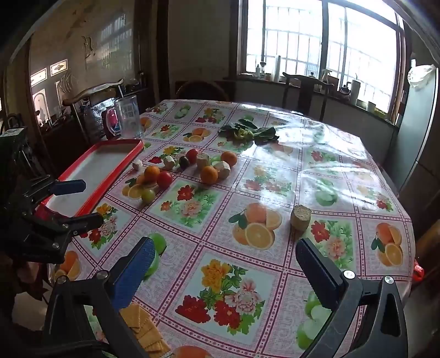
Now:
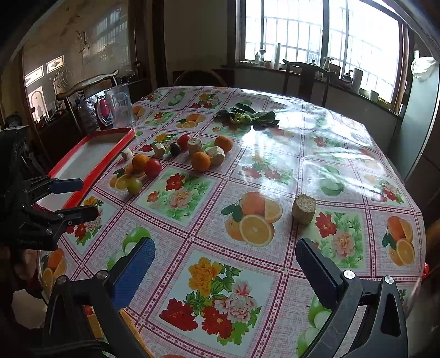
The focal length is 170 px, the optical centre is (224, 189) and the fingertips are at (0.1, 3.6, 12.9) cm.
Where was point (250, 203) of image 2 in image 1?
[254, 212]
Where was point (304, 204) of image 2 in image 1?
[301, 214]
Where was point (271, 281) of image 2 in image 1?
[272, 279]
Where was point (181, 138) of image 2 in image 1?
[189, 152]
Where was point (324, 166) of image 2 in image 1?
[320, 179]
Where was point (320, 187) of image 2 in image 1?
[316, 199]
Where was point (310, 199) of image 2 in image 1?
[306, 209]
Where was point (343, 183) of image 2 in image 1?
[336, 194]
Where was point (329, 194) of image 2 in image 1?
[323, 204]
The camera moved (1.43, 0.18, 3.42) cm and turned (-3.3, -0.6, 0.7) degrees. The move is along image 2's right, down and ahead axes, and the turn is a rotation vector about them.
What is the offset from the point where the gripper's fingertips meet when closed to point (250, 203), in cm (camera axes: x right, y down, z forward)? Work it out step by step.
Match in image 1: (254, 212)
Lens distortion: small
With the camera's turn undone = (254, 212) rotated by (3.3, 0.6, -0.7) degrees = (256, 202)
Disparity in x = 256 − 250 = 6 px, too small to triangulate
Depth by eye ≈ 24.4 cm
Right of the camera ≈ 3.9 cm
Down from the camera ≈ 2.0 cm
From the fingertips = (right, down, depth) − fingertips = (3.9, 2.0, 24.4) − (0.1, 3.6, 12.9) = (3.8, -1.6, 11.5) cm
Would the fingertips close on that exact spot? no
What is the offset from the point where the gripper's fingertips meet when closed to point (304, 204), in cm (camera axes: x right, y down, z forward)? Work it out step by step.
Match in image 1: (301, 214)
Lens distortion: small
With the camera's turn undone = (301, 214) rotated by (3.3, 0.6, -0.7) degrees = (303, 203)
Disparity in x = 303 − 304 = -1 px, too small to triangulate
Depth by eye ≈ 20.7 cm
Right of the camera ≈ 10.7 cm
Down from the camera ≈ 2.0 cm
From the fingertips = (right, down, depth) − fingertips = (10.7, 2.0, 20.7) − (0.1, 3.6, 12.9) = (10.6, -1.6, 7.8) cm
Would the fingertips close on that exact spot? no
